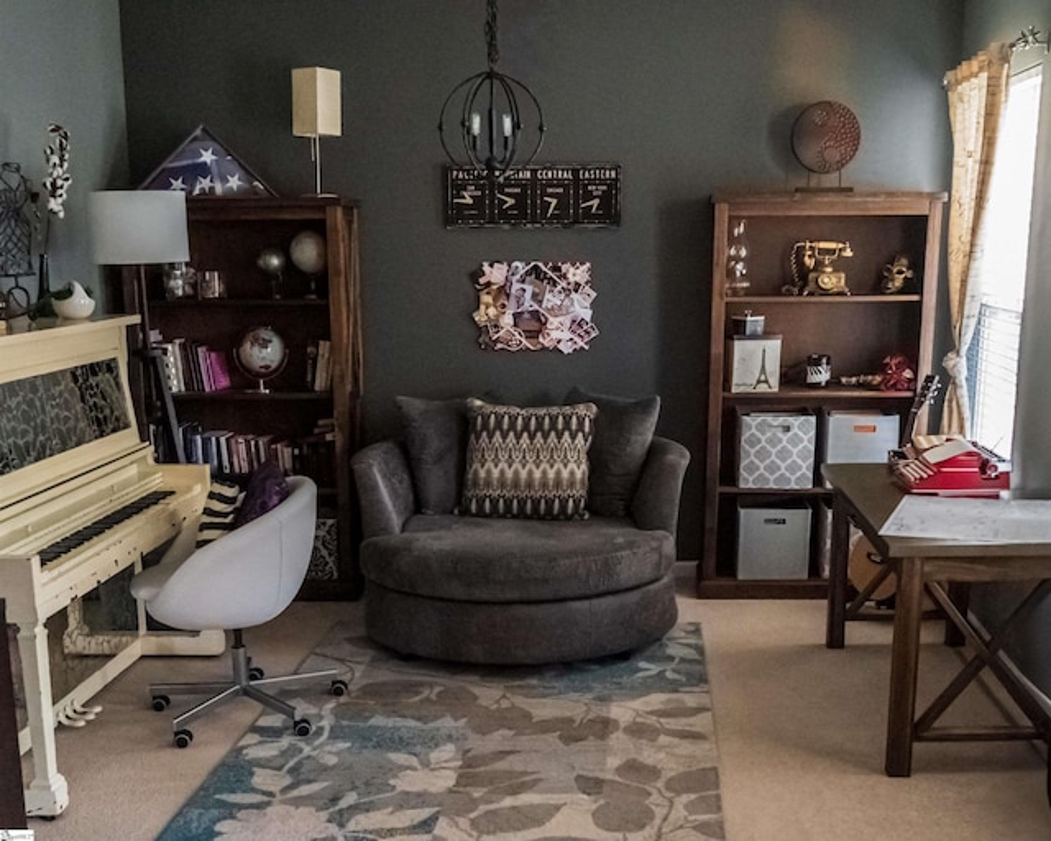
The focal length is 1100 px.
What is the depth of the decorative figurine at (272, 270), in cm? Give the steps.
Edges: (260, 253), (281, 298)
Physical size parallel to the image plane ≈ 21.5 cm
Apparent size = √((281 − 260)² + (298 − 253)²) = 50 px
Distance = focal length × physical size ÷ apparent size = 1100 × 21.5 ÷ 50 = 473.0 cm
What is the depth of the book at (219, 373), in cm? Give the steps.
Edges: (215, 351), (223, 390)
Physical size parallel to the image plane ≈ 17.6 cm
Apparent size = √((223 − 215)² + (390 − 351)²) = 40 px
Distance = focal length × physical size ÷ apparent size = 1100 × 17.6 ÷ 40 = 484.0 cm
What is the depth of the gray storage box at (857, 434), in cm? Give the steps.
Edges: (823, 438), (900, 438)
Physical size parallel to the image plane ≈ 32.1 cm
Apparent size = 900 − 823 = 77 px
Distance = focal length × physical size ÷ apparent size = 1100 × 32.1 ÷ 77 = 458.6 cm
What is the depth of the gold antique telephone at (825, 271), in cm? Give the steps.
Edges: (789, 256), (852, 256)
Physical size parallel to the image plane ≈ 26.9 cm
Apparent size = 852 − 789 = 63 px
Distance = focal length × physical size ÷ apparent size = 1100 × 26.9 ÷ 63 = 469.7 cm
